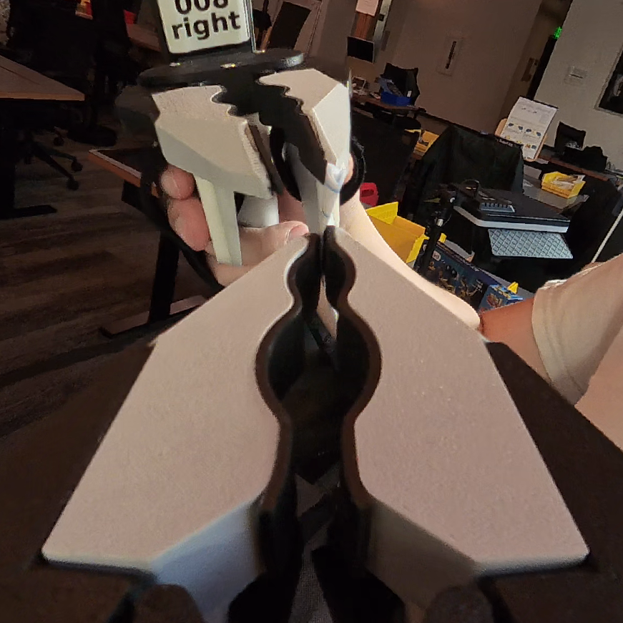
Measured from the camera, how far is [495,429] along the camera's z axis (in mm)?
80

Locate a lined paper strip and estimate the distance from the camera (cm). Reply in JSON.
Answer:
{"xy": [329, 196], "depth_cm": 15.9}

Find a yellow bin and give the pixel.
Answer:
[399,233]

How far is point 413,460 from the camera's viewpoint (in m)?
0.08

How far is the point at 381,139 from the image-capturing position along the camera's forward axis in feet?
8.24

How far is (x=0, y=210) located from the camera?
302.5 cm
